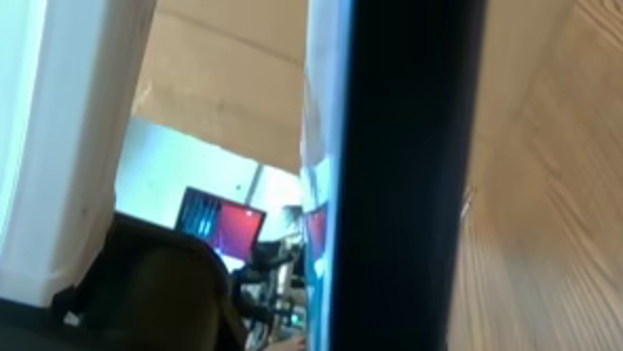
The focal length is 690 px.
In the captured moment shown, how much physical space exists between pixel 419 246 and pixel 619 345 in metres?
0.479

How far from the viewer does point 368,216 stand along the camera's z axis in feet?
0.211

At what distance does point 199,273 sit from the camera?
33.4 centimetres

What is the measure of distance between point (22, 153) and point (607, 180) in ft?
1.575

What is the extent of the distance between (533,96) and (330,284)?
31.31 inches

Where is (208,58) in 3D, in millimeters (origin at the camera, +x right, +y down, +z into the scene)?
(-127, -146, 860)

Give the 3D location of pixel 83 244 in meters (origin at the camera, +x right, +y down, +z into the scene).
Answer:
(-0.091, 0.027, 0.282)

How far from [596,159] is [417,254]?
591 mm

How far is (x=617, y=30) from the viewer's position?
0.651 metres

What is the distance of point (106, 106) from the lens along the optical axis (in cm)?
25.1

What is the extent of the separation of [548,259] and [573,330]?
0.323ft

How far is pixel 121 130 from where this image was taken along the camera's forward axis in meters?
0.269

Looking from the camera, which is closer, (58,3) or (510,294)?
(58,3)

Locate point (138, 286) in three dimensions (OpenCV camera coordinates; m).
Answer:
(-0.076, 0.049, 0.309)

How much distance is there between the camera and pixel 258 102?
882 mm

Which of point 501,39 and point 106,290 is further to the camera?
point 501,39

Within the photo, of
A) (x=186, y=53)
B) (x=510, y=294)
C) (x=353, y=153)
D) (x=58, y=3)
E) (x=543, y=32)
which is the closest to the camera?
(x=353, y=153)

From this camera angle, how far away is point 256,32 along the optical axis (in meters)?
0.837

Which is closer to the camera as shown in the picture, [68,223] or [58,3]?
[58,3]

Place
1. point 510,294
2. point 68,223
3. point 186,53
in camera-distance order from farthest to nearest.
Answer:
point 186,53 → point 510,294 → point 68,223

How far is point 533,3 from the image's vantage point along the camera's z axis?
0.798m

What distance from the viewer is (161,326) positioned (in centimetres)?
29.5
